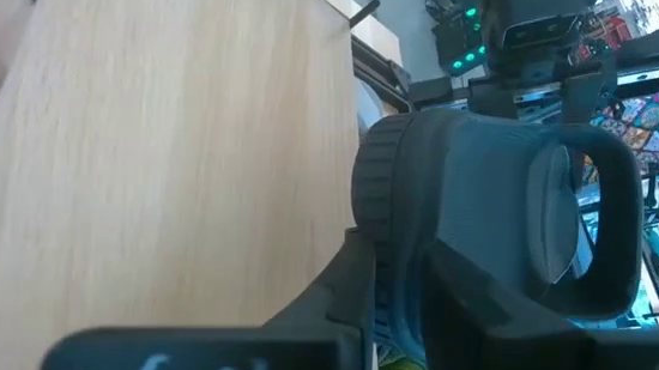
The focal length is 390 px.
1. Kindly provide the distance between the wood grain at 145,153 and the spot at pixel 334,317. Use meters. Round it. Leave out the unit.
0.15
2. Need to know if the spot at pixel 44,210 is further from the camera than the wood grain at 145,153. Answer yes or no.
no
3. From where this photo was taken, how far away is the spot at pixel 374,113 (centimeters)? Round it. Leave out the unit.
52
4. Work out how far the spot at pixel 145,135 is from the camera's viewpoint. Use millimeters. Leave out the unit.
180
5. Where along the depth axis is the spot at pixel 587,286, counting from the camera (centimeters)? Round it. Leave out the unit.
16
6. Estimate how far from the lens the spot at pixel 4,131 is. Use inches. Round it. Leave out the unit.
6
